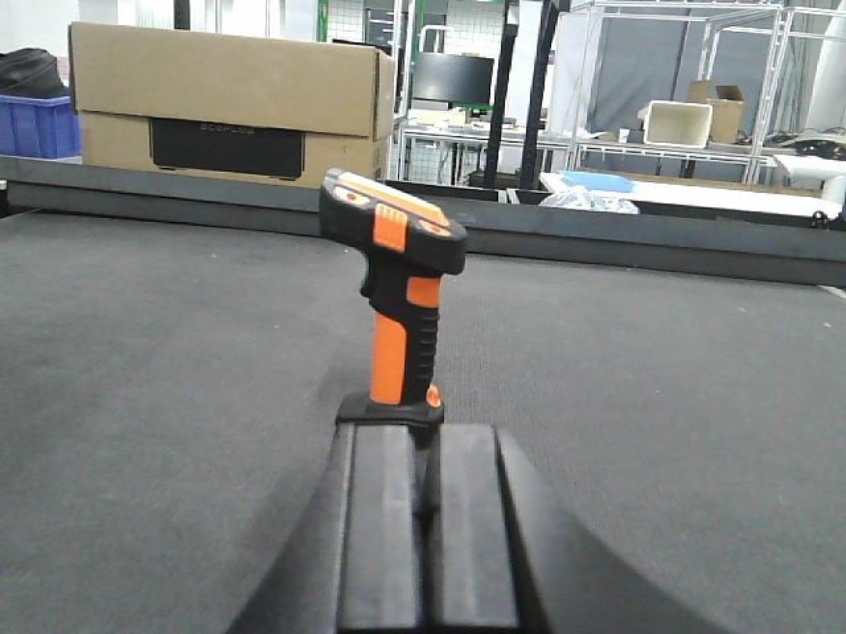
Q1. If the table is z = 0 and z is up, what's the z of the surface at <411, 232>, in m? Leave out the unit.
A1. 0.155

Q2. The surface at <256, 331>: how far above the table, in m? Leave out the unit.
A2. 0.000

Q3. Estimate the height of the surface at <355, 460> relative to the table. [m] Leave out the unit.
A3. 0.186

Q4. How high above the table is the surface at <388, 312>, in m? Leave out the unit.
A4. 0.096

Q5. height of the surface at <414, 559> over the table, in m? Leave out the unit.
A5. 0.187

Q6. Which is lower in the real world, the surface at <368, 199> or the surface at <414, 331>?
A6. surface at <414, 331>

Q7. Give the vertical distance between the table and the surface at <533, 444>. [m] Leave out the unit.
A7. 0.000

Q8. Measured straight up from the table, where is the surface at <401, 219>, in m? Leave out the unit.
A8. 0.162

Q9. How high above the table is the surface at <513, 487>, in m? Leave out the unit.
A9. 0.188

